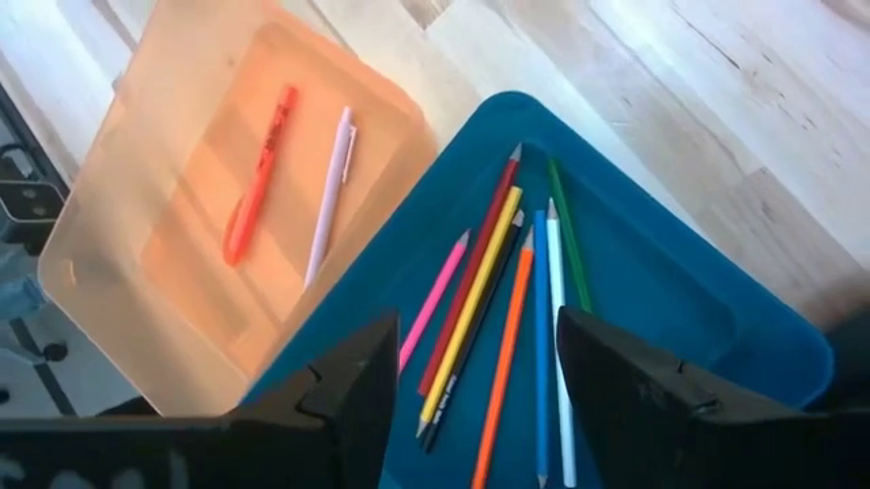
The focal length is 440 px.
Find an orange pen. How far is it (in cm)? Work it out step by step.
Position in the image: (242, 218)
Opposite edges: (227, 262), (292, 88)
Apparent size = sqrt((292 - 227)^2 + (262 - 88)^2) = 186 px
Physical size ≈ 14.0 cm
Distance from the camera = focal length * physical size / apparent size = 440 * 14.0 / 186 = 33.1 cm
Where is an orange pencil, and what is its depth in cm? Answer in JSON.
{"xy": [518, 296], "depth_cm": 26.6}
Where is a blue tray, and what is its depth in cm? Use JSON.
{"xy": [674, 294], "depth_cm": 24.7}
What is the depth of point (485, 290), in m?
0.274
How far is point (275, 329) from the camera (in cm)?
33.2
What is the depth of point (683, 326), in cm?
24.7
